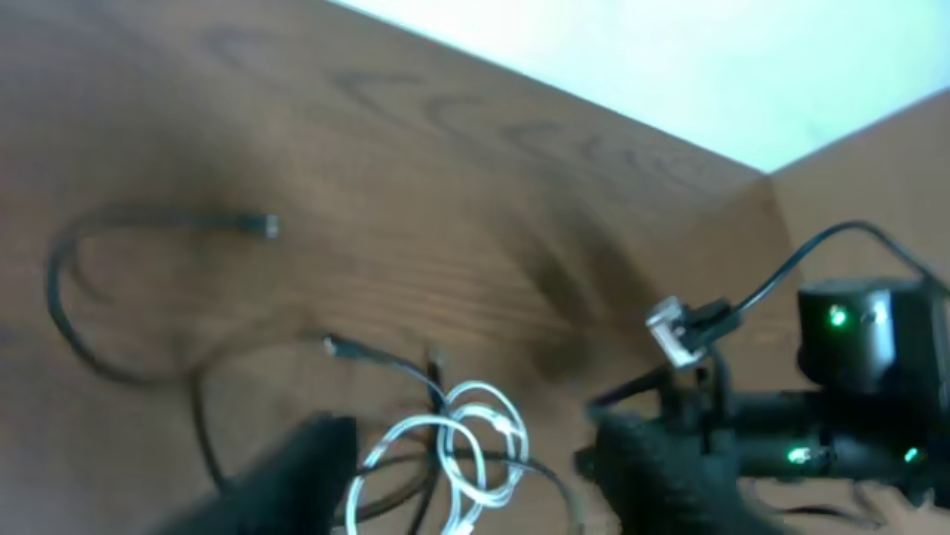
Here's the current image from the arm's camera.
Input: Aligning with the white coil. Lateral correction? Vertical correction?
A. right 1.0 centimetres / down 26.6 centimetres
B. right 1.0 centimetres / up 26.6 centimetres
Output: A. right 1.0 centimetres / down 26.6 centimetres
Input: How far is the white coil in front of your fingers, counting only the direction they point?
A. 19.7 centimetres
B. 76.9 centimetres
C. 38.9 centimetres
Output: A. 19.7 centimetres
